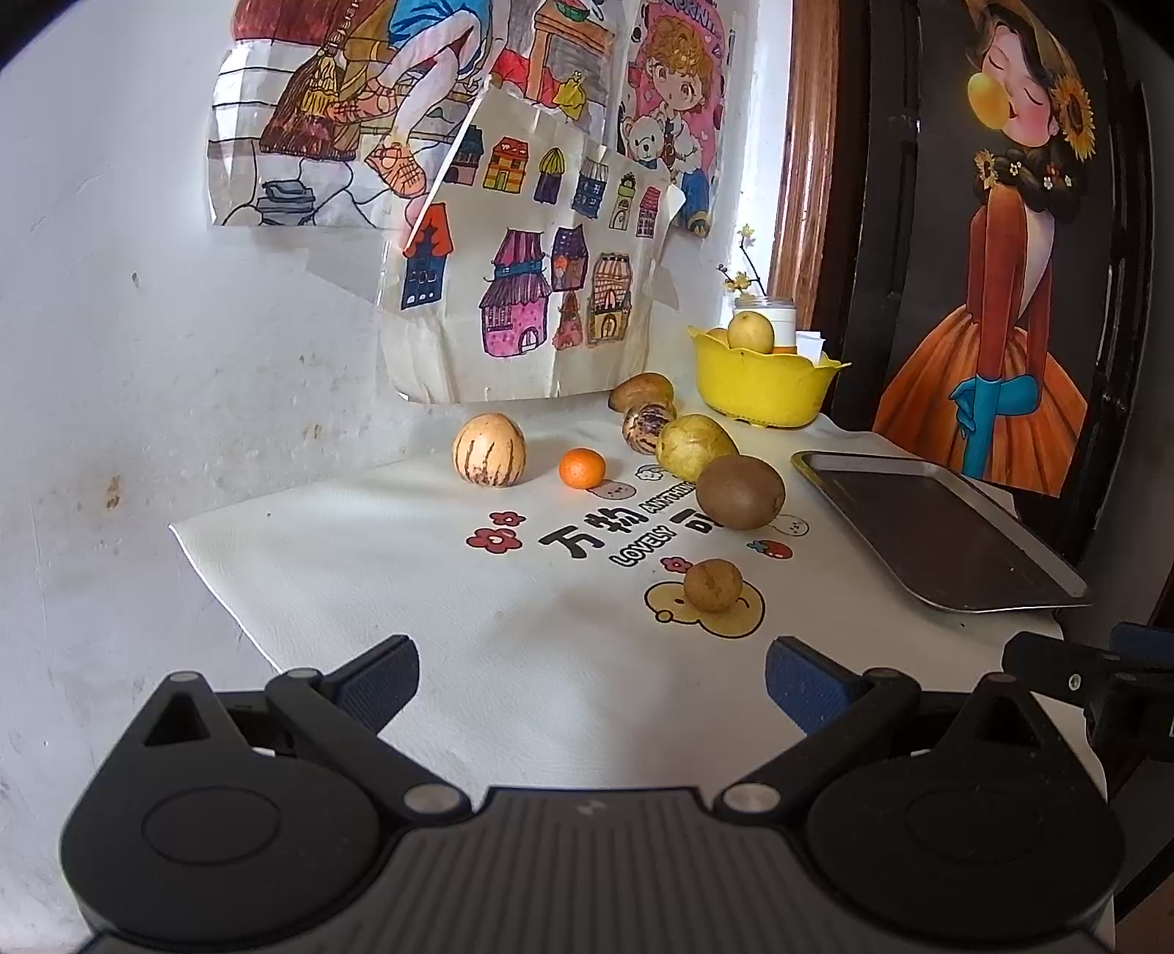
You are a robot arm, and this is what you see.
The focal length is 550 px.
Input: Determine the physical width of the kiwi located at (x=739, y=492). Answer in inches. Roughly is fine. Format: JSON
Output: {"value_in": 2}
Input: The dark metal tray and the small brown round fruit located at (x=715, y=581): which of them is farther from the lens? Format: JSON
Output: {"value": "dark metal tray"}
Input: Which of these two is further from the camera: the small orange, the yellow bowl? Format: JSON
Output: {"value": "yellow bowl"}
